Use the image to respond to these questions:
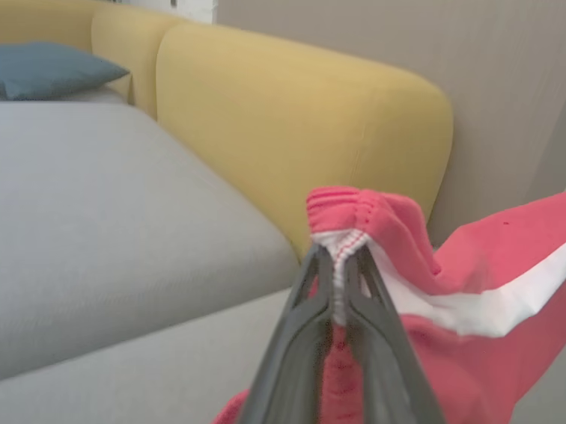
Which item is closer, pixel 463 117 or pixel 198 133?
pixel 463 117

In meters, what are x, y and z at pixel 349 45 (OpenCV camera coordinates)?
(0.186, -0.469, 1.015)

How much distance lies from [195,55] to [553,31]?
37.02 inches

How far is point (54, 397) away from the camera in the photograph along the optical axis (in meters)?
0.361

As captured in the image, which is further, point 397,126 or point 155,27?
point 155,27

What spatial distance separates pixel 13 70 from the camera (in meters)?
1.335

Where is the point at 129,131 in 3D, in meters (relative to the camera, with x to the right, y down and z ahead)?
(-0.440, -0.233, 1.138)

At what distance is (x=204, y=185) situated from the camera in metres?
0.887

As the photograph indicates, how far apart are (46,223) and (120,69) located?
3.818 feet

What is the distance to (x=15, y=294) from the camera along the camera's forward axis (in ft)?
1.688

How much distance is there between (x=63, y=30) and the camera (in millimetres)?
2256

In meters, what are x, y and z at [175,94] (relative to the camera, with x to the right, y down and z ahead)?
(-0.355, -0.395, 1.295)

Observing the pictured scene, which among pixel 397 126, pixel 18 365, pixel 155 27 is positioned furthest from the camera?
pixel 155 27

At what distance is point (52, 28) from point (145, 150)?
177.2 cm

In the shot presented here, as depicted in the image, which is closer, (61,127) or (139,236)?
(139,236)

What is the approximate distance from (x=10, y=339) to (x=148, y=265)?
7.29 inches

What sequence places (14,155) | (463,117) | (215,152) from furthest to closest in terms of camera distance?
(215,152) > (14,155) > (463,117)

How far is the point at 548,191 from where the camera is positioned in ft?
2.273

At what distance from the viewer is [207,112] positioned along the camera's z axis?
109.1cm

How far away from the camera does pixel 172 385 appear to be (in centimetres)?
37.7

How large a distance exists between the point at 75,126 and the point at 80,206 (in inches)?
20.71

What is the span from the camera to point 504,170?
69.4 cm

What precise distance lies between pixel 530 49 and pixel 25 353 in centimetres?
92.9
